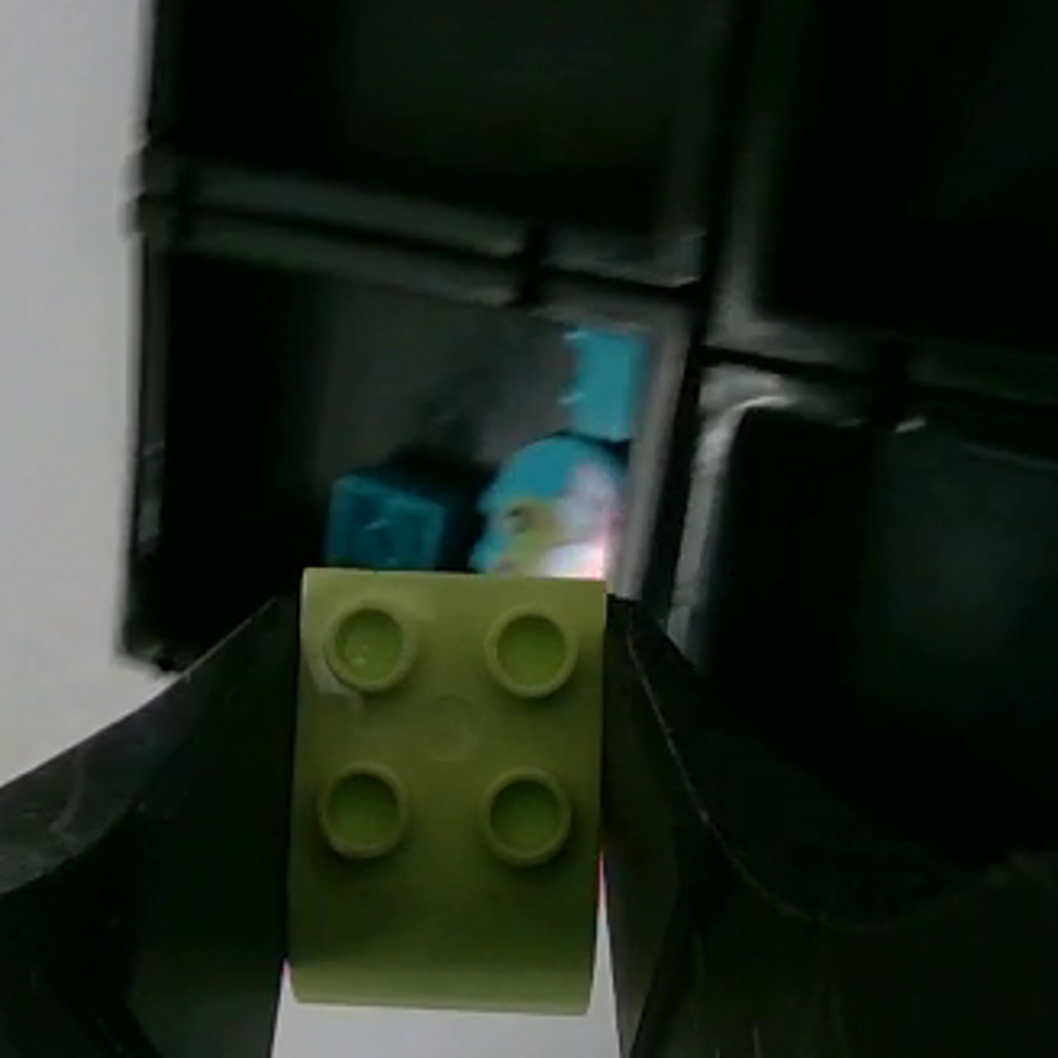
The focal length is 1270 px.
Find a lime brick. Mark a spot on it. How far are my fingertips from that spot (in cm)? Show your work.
Where the fingertips would meet: pixel (452, 631), depth ≈ 14.9 cm
Lime brick: pixel (449, 701), depth ≈ 13.1 cm
Forward = object depth - fingertip depth = 13.1 - 14.9 = -1.8 cm
Right of the fingertips ≈ 0.0 cm
Down from the fingertips ≈ 0.5 cm
Straight-line distance = √(forward² + right² + down²) = √((-1.8)² + 0.0² + 0.5²) = 1.9 cm
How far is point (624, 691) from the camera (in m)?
0.116
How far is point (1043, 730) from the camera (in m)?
0.308
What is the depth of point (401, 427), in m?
0.370
